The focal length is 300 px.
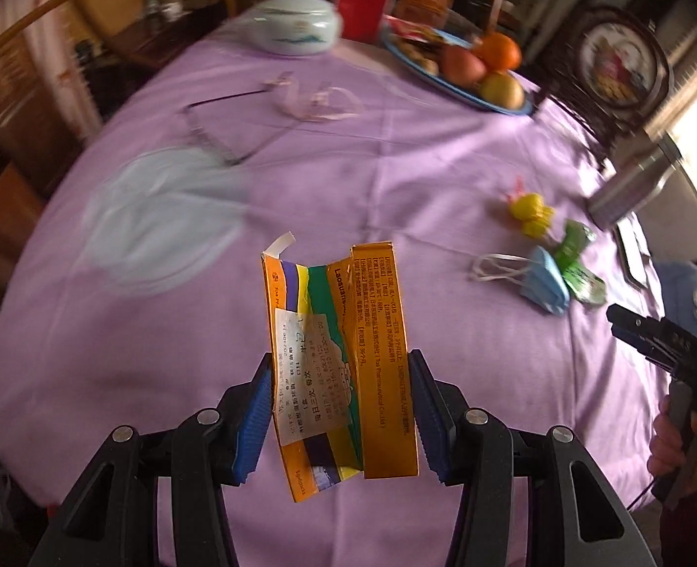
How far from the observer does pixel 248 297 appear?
0.679 feet

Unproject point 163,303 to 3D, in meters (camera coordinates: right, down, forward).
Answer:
(-0.134, 0.015, 0.190)

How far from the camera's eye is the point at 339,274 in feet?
0.456

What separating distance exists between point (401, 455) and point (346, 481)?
0.329 feet

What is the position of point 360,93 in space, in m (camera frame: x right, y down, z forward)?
(0.017, -0.248, 0.338)

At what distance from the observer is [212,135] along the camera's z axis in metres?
0.259

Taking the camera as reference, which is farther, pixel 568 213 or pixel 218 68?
pixel 568 213

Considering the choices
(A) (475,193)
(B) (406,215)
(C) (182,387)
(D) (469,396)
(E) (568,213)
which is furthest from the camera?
(E) (568,213)

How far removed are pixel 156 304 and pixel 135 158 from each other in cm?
16.2

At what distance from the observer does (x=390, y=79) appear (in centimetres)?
37.5

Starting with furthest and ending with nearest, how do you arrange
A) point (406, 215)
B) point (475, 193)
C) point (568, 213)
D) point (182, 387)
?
point (568, 213), point (475, 193), point (406, 215), point (182, 387)

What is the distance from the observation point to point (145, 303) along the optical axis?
0.186 metres

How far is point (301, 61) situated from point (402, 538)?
55.2 centimetres

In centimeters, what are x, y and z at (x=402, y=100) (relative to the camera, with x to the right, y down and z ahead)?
(7.5, -24.8, 35.2)

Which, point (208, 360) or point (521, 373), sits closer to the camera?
point (208, 360)

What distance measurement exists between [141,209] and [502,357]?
339mm

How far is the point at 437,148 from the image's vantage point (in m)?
0.314

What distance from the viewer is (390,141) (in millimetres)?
305

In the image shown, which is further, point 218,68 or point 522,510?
point 218,68

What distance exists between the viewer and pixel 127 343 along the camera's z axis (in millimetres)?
171

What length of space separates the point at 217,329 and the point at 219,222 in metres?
0.087

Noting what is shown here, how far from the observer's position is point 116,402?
0.152 meters

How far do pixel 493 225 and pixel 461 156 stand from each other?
0.101m
